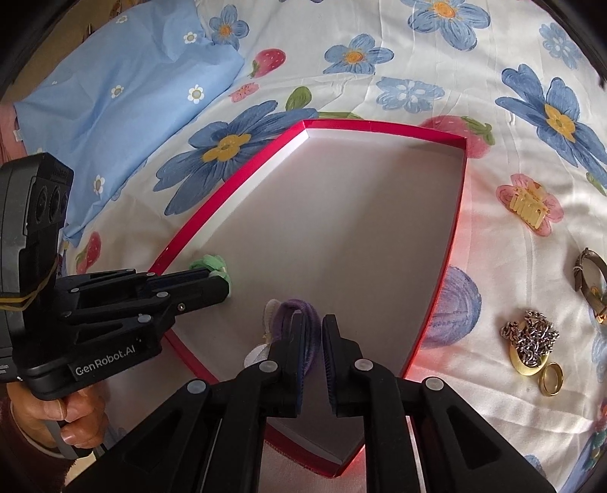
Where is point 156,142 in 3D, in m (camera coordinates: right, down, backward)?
(-0.357, -0.278, -0.412)

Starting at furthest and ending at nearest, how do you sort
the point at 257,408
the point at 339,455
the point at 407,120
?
the point at 407,120 > the point at 339,455 > the point at 257,408

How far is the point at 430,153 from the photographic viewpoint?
0.21 m

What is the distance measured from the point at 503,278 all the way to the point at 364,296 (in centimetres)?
10.5

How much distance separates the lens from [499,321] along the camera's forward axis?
10.7 centimetres

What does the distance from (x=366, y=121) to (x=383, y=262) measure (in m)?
0.18

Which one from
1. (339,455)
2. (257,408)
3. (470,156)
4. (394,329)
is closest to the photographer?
(257,408)

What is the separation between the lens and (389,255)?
0.16m

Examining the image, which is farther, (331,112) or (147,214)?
(331,112)

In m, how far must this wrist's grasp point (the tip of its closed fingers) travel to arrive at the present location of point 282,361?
0.05

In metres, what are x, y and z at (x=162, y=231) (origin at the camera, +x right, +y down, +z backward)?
(-0.184, -0.036, -0.252)

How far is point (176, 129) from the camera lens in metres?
0.44

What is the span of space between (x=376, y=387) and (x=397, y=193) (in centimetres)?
16.9

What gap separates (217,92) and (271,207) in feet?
1.63

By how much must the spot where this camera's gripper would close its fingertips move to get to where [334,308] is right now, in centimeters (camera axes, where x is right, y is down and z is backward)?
(1.6, -0.6, -1.6)

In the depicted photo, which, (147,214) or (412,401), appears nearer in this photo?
(412,401)

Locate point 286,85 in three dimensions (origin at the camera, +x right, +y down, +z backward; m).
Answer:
(-0.044, -0.359, -0.383)

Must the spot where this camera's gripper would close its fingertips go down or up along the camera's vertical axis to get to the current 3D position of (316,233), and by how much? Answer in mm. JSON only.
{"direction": "up", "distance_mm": 58}

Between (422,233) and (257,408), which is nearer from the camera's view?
(257,408)

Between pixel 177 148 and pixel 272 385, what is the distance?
48.4cm

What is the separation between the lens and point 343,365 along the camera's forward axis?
80 millimetres

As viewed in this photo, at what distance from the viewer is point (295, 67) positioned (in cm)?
39.9

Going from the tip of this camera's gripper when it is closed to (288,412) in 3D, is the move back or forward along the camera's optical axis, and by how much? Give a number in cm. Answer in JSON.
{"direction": "back", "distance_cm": 6.5}

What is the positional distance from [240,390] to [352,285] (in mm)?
103

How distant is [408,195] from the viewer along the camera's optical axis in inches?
7.26

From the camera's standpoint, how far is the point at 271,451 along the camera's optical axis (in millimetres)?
92

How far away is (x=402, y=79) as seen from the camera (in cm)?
29.0
